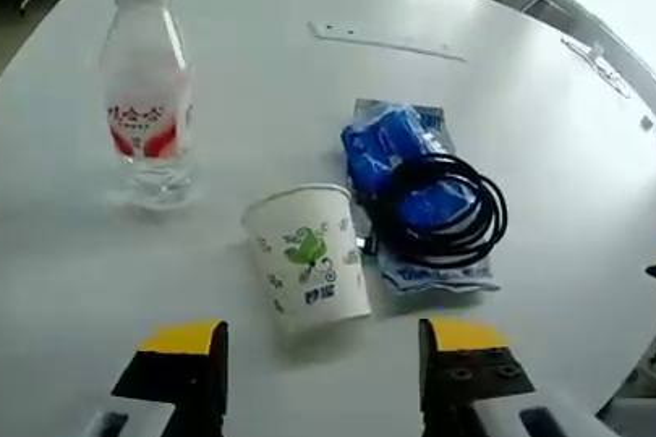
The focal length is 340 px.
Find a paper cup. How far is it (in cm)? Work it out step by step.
Position in the image: (302, 225)
Opposite edges: (291, 189), (324, 325)
Apparent size = √((324 − 291)² + (325 − 189)²) = 140 px
Physical size ≈ 8.0 cm
Distance from the camera = focal length × physical size ÷ apparent size = 340 × 8.0 ÷ 140 = 19.4 cm
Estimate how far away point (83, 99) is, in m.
0.29
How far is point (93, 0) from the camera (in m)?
0.43
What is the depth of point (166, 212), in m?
0.24
